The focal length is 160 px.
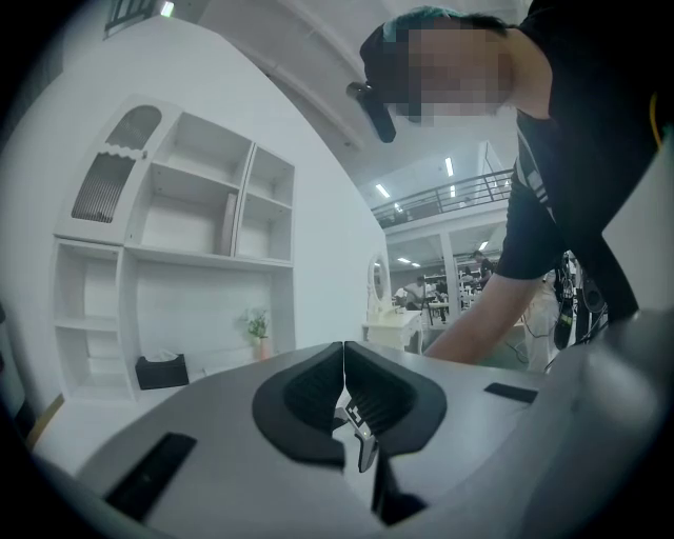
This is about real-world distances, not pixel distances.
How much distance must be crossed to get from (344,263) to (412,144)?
163.81 inches

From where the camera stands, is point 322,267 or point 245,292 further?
point 322,267

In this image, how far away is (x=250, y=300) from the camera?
78.2 cm

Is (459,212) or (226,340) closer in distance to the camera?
(226,340)

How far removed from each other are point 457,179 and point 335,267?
4.722 metres

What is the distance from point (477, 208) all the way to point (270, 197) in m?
4.191

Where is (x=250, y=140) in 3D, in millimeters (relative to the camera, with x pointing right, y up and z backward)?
(-441, 630, -613)

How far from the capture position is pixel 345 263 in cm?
152.8

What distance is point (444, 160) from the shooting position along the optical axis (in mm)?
3415

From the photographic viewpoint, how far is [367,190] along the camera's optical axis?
183.65 inches

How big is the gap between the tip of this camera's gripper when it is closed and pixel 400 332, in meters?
1.417

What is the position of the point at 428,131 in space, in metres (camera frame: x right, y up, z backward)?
(2.279, 3.426, -2.978)

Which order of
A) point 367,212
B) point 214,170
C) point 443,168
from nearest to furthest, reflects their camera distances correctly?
point 214,170, point 367,212, point 443,168

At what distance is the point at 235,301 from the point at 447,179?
17.416ft

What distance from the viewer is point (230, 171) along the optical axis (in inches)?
29.00

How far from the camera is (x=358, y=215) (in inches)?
77.40

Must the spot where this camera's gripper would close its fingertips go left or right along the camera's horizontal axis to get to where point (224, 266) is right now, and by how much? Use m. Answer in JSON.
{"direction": "left", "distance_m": 0.544}

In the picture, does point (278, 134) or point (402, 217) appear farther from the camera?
point (402, 217)

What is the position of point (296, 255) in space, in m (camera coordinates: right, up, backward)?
(-0.283, 0.073, -1.060)

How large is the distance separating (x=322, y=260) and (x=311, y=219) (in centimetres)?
34.5

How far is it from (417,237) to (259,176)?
3.789 m

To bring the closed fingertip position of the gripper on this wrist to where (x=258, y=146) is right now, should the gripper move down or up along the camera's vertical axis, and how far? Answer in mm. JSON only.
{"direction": "up", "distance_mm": 667}

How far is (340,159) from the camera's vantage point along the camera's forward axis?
4.170 meters

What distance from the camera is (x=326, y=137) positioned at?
3685 mm

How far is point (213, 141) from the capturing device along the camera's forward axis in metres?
0.555

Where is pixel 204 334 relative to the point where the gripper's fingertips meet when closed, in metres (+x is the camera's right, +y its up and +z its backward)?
(-0.635, -0.270, -0.476)

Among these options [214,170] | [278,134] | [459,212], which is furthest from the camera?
[459,212]
